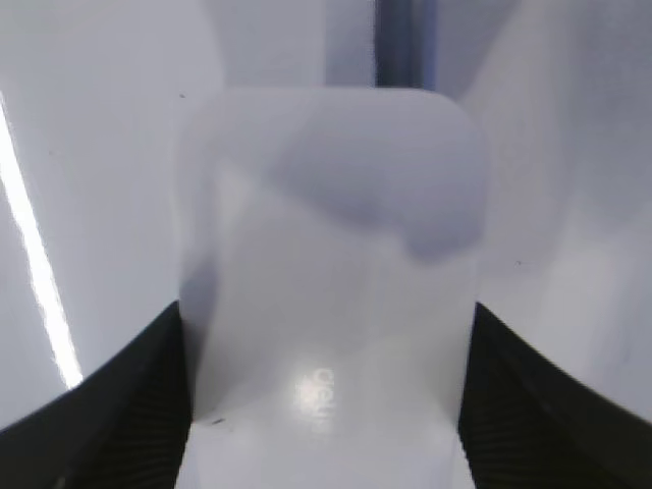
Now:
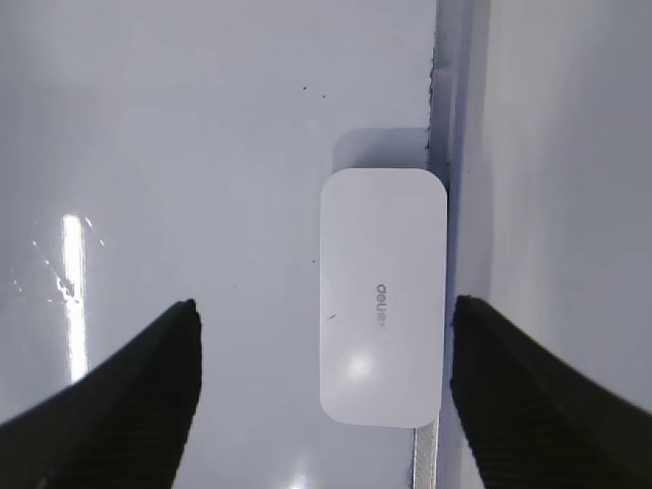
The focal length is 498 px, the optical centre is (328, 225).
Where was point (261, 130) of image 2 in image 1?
out of view
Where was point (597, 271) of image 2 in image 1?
out of view
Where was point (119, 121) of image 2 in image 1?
out of view
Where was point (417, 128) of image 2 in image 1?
out of view
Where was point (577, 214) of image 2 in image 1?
out of view
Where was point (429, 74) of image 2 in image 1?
out of view
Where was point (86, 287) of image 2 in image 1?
out of view
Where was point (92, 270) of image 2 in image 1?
out of view
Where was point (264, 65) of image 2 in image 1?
out of view
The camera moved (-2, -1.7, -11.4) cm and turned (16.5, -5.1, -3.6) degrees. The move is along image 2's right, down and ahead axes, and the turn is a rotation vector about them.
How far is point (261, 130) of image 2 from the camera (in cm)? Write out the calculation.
Match in image 1: out of view, so can't triangulate
Estimated depth: about 27.1 cm
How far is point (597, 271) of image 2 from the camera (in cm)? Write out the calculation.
Match in image 1: out of view, so can't triangulate
Estimated depth: about 27.2 cm
